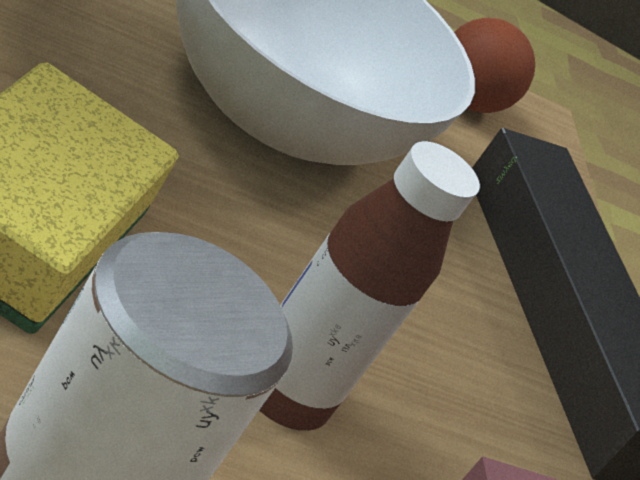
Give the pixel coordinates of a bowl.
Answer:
(337, 59)

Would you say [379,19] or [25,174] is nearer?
[25,174]

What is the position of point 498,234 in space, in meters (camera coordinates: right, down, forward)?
(0.096, -0.003, 0.808)

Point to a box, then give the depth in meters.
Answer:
[569, 293], 0.744 meters

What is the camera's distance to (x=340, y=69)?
83.5 cm

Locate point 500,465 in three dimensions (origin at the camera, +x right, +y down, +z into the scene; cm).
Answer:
(6.7, 8.3, 55.4)

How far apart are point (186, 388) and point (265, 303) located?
0.05 metres

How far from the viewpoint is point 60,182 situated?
0.60 m

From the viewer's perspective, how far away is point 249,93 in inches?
27.97

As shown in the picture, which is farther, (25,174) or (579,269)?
(579,269)

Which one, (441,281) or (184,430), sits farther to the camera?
(441,281)

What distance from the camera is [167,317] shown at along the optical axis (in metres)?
0.44

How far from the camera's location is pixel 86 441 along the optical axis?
44.9 cm

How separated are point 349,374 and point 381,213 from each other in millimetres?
75

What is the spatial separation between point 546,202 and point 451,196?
245 millimetres

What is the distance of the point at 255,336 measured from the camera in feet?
1.49

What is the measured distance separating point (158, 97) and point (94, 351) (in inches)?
12.99

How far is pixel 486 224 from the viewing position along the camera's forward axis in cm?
82.0

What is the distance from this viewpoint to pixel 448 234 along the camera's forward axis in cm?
57.6
